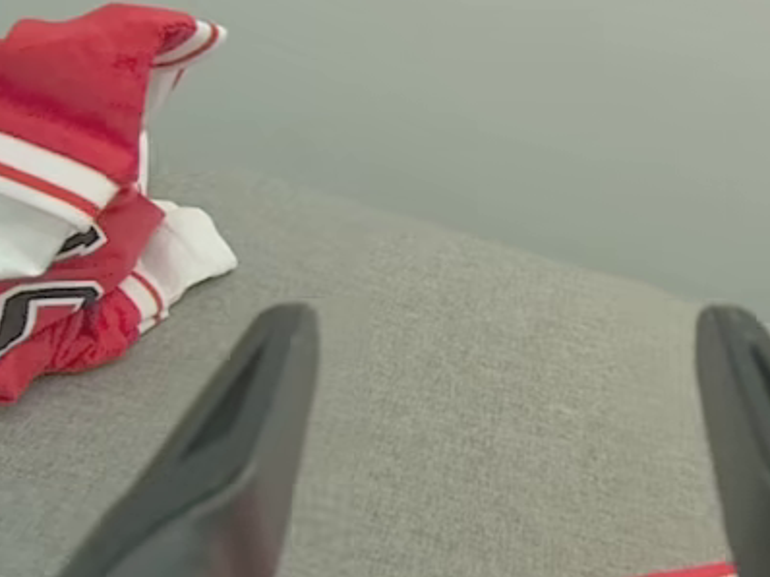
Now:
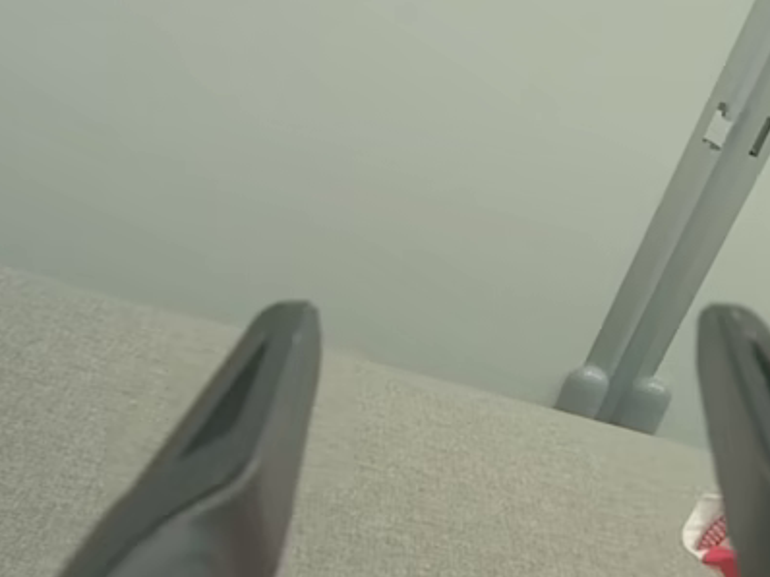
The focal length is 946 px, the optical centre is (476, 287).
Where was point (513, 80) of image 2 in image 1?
out of view
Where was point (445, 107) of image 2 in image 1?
[694, 9]
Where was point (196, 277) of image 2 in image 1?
[427, 192]
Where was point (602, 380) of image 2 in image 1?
out of view
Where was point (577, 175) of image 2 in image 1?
out of view
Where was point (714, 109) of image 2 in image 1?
out of view
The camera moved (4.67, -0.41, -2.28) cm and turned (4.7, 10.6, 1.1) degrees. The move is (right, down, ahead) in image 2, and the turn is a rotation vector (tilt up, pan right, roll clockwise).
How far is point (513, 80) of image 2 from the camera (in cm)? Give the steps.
In image 1: out of view, so can't triangulate
Depth ≈ 69.8 cm
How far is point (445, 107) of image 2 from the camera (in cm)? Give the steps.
In image 1: (694, 9)
Lens distortion: small
With the camera's turn undone = (694, 9) rotated by (-4.7, -10.6, -1.1) degrees = (508, 95)
Parallax in x = 508 − 445 = 63 px
Pixels from centre = 508 − 476 = 32 px
Depth = (focal length × move right − pixels from centre × move ahead) / parallax = (946 × 4.67 − 32 × (-2.28)) / 63 = (4417.82 − (-72.96)) / 63 = 4490.78 / 63 = 71.3 cm
